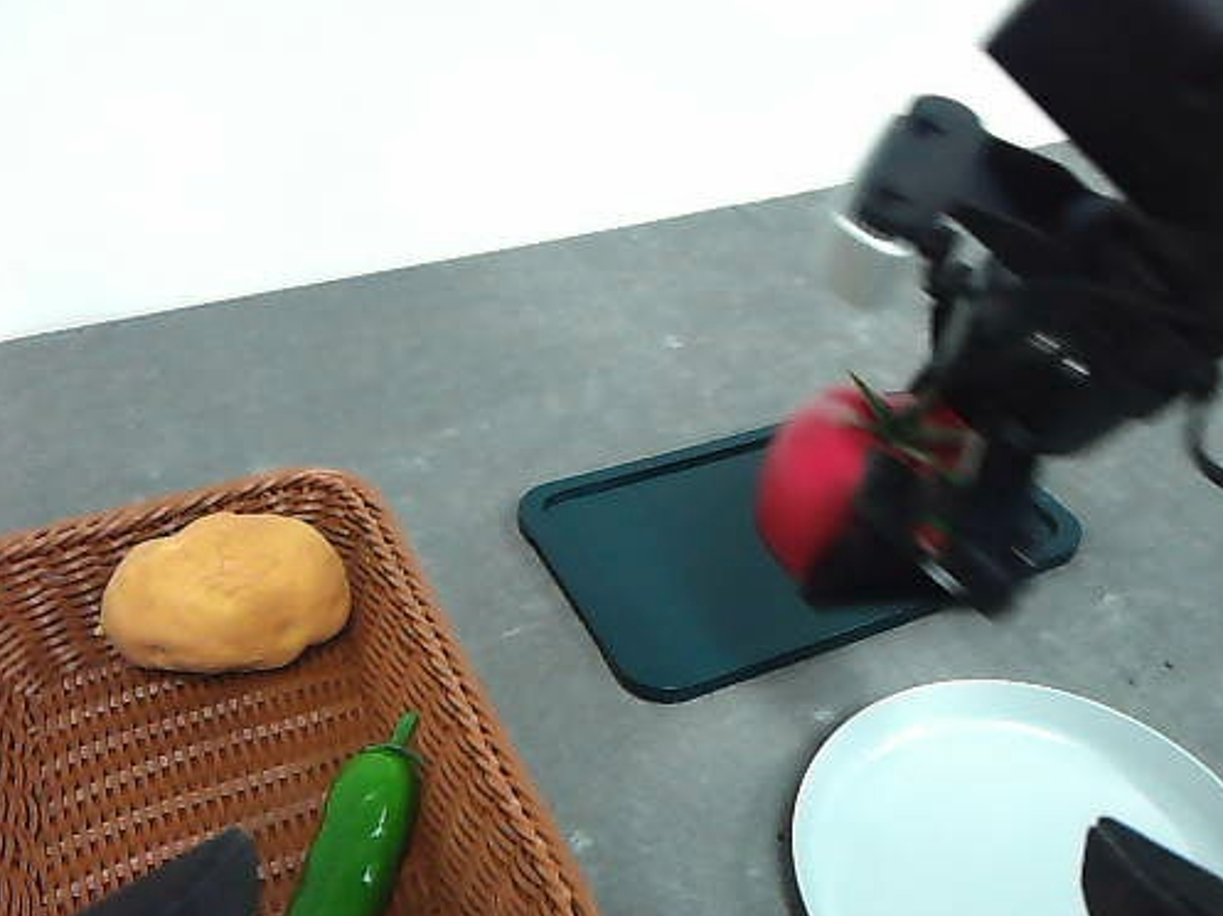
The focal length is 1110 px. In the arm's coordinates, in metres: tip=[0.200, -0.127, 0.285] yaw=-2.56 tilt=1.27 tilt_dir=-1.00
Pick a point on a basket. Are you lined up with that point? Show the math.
Basket: pixel (45, 784)
Spot straight below the gripper: below the picture
Offset right in the picture ≈ -0.239 m
Offset up in the picture ≈ 0.219 m
Picture right, in the arm's axes = (cos(yaw), sin(yaw)) = (cos(-2.56), sin(-2.56)) = (-0.836, -0.549)
Picture up, in the arm's axes = (-sin(yaw), cos(yaw)) = (0.549, -0.836)
Move = offset right * picture right + offset up * picture up = -0.239 * (-0.836, -0.549) + 0.219 * (0.549, -0.836) = (0.320, -0.052) m
Target = tip + move = (0.200, -0.127) + (0.320, -0.052) = (0.520, -0.179) m
Distance to move = sqrt(0.320^2 + (-0.052)^2) = 0.324 m
Lined up (within 0.02 m)? 0.324 >= 0.02, so no
